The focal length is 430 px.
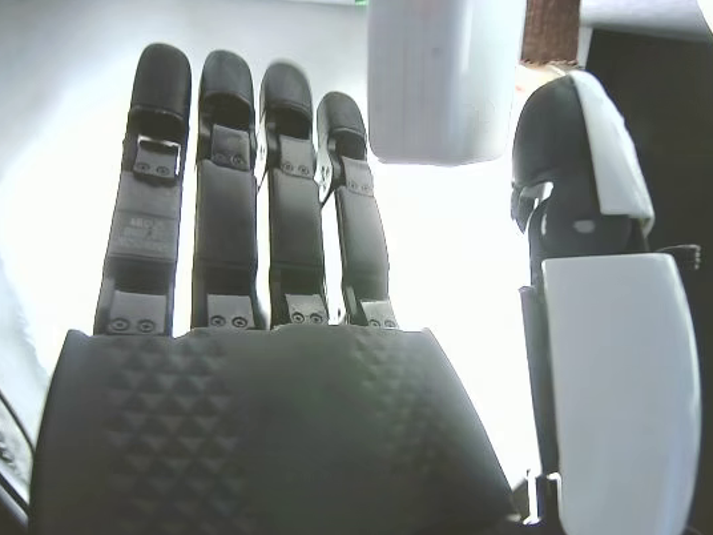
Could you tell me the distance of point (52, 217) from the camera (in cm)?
36.5

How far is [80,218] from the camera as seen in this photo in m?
0.37

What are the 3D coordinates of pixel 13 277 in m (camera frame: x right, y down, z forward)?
(-0.296, 0.008, 0.368)

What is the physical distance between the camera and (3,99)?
33.5cm

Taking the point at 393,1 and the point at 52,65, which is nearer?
the point at 393,1

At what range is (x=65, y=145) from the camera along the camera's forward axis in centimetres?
35.5

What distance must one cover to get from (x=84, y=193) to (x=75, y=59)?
0.10 meters

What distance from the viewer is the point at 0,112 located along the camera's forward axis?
337 mm

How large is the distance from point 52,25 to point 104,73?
45 millimetres

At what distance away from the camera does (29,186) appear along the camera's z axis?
0.35m

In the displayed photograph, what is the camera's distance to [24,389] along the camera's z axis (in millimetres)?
387

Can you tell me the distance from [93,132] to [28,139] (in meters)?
0.05

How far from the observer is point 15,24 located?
32.3cm

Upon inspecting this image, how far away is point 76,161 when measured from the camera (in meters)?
0.36

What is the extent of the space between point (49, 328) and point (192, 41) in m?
0.28

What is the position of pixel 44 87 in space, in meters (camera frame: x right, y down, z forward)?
(-0.244, -0.141, 0.341)

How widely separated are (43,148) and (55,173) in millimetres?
21

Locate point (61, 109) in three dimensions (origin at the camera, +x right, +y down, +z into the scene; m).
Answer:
(-0.235, -0.126, 0.348)

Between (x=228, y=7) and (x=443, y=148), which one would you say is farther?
(x=228, y=7)

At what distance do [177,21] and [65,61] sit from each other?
0.09 metres

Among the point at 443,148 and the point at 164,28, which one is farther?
the point at 164,28
